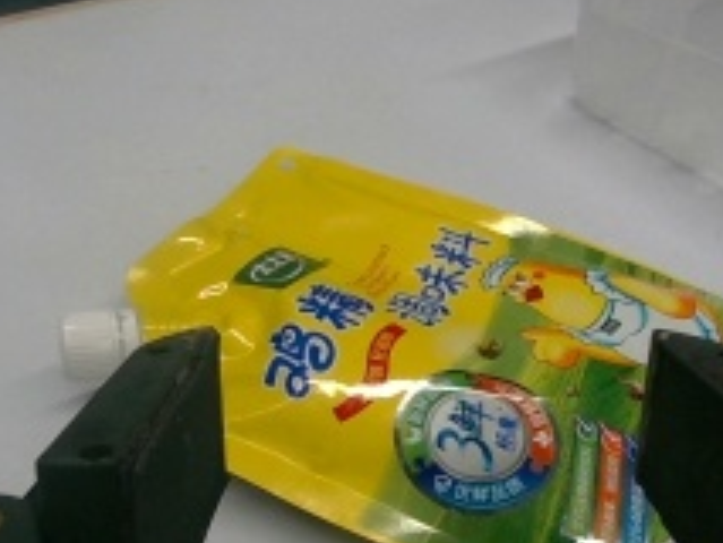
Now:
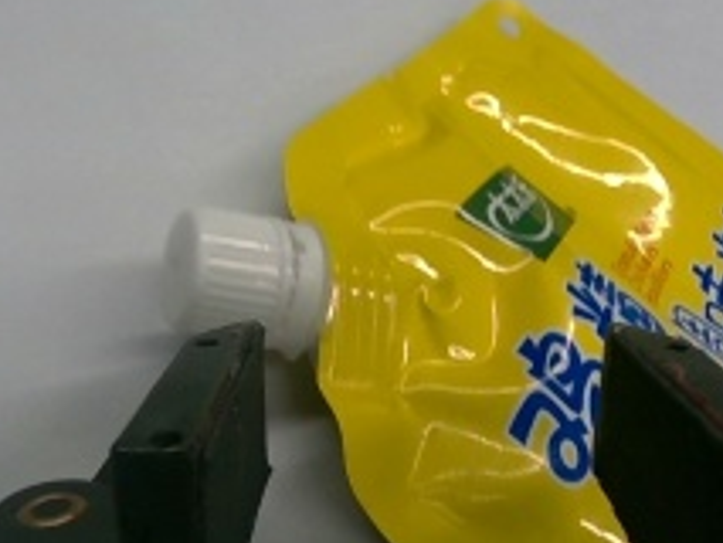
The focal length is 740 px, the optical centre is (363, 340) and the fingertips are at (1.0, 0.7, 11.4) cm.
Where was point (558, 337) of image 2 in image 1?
[290, 326]
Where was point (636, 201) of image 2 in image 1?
[371, 241]
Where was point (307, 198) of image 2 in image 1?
[142, 298]
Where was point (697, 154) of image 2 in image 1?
[424, 200]
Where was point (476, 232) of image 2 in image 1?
[246, 286]
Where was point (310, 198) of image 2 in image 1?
[144, 297]
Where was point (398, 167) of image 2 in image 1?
[201, 266]
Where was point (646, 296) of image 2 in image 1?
[372, 294]
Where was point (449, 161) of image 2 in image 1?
[236, 252]
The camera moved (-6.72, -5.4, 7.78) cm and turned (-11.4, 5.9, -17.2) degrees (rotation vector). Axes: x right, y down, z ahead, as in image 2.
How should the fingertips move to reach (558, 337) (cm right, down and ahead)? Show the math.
In image 1: (290, 326)
Lens distortion: small
Corrected for the turn = (290, 326) rotated by (11.4, -5.9, 17.2) degrees = (240, 143)
Shift in x = 240 − 558 = -318 px
Pixels from centre = 240 − 363 = -123 px
Depth = (focal length × move right − pixels from centre × move ahead) ÷ shift = (740 × (-6.72) − (-123) × 7.78) ÷ (-318) = (-4972.8 − (-956.94)) ÷ (-318) = -4015.86 ÷ (-318) = 12.6 cm
Right of the camera = (x − centre x) × depth ÷ focal length = (558 − 363) × 12.6 ÷ 740 = 3.3 cm
Down from the camera = (y − centre y) × depth ÷ focal length = (337 − 340) × 12.6 ÷ 740 = -0.1 cm
Offset = (right, down, depth) − fingertips = (3.3, -0.1, 12.6) − (1.0, 0.7, 11.4) = (2.3, -0.8, 1.2) cm
Between the fingers? maybe
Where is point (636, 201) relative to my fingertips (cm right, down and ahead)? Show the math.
In image 1: (371, 241)
Lens distortion: small
Corrected for the turn = (371, 241) rotated by (11.4, -5.9, 17.2) degrees = (347, 82)
Shift in x = 347 − 636 = -289 px
Pixels from centre = 347 − 363 = -16 px
Depth = (focal length × move right − pixels from centre × move ahead) ÷ shift = (740 × (-6.72) − (-16) × 7.78) ÷ (-289) = (-4972.8 − (-124.48)) ÷ (-289) = -4848.32 ÷ (-289) = 16.8 cm
Right of the camera = (x − centre x) × depth ÷ focal length = (636 − 363) × 16.8 ÷ 740 = 6.2 cm
Down from the camera = (y − centre y) × depth ÷ focal length = (201 − 340) × 16.8 ÷ 740 = -3.2 cm
Offset = (right, down, depth) − fingertips = (6.2, -3.2, 16.8) − (1.0, 0.7, 11.4) = (5.2, -3.9, 5.4) cm
Between the fingers? no
